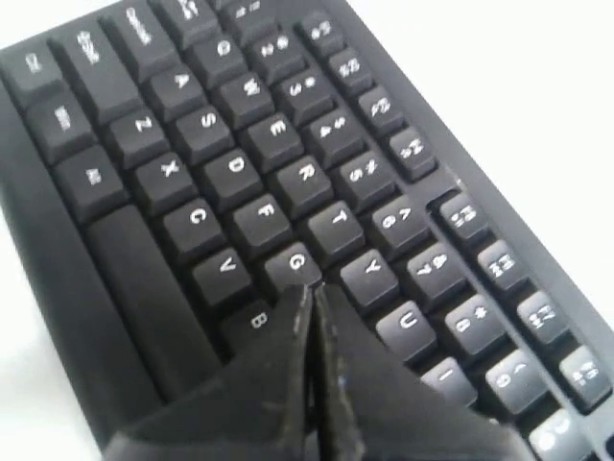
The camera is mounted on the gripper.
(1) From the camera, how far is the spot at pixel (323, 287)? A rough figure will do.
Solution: The depth is 11 cm.
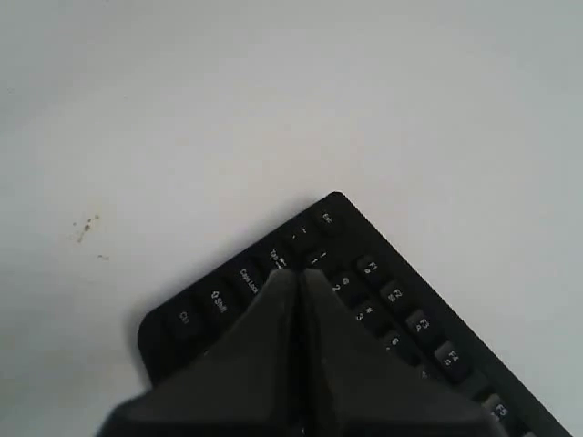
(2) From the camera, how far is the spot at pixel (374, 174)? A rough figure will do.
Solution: The depth is 30 cm.
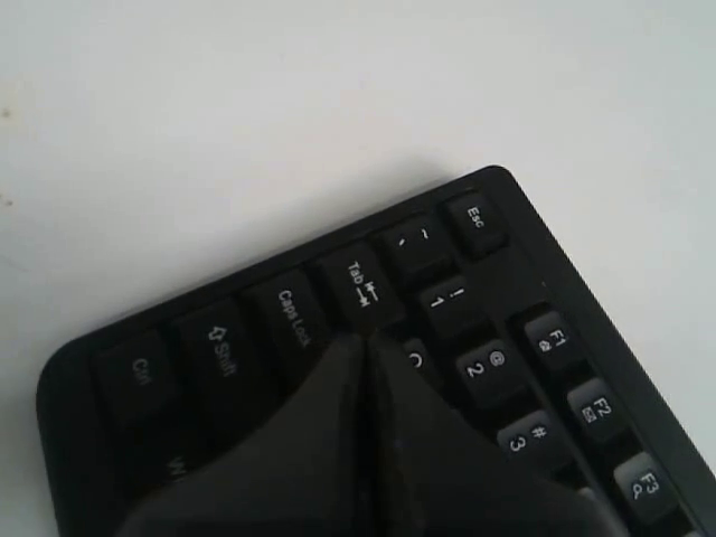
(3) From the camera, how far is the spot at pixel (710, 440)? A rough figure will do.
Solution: The depth is 15 cm.
